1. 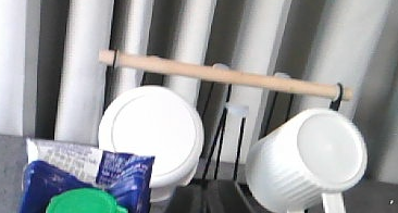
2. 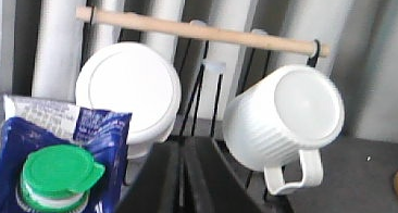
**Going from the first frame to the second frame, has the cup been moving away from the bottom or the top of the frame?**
the bottom

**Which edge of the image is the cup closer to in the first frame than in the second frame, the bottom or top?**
bottom

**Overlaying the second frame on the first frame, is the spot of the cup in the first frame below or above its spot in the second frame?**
below

